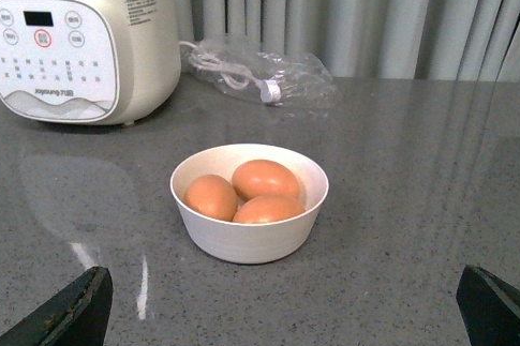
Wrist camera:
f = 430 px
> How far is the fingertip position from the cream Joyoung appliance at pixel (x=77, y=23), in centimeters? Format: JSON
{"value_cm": 41.5}
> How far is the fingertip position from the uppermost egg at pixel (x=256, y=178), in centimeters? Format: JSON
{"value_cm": 24.9}
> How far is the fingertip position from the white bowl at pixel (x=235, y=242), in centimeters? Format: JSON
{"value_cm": 19.2}
